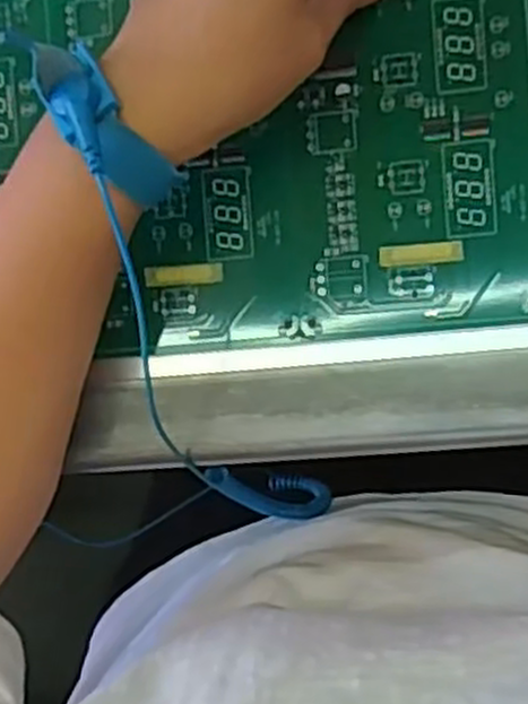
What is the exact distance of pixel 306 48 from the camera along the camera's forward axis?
1.132 feet

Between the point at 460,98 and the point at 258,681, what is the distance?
0.250 meters

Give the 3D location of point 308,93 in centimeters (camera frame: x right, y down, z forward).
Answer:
(1.9, -10.9, 39.7)

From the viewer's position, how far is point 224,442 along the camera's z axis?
1.263ft

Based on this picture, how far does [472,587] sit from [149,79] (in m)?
0.253

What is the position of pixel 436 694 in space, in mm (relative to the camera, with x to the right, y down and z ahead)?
(58, 114, 289)

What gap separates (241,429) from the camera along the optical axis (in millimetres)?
383

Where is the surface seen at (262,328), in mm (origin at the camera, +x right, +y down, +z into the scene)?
(0, -9, 391)

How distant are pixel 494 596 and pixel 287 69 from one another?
0.783 ft

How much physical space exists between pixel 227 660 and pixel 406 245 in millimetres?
187

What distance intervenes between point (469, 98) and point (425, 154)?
0.094 ft

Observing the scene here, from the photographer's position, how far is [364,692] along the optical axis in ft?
0.941

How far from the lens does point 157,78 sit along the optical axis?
32.6cm

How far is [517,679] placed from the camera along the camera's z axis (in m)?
0.293

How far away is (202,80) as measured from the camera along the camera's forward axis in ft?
1.072

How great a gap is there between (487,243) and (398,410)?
80mm

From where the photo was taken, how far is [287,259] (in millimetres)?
393

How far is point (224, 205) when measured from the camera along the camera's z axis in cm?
40.0
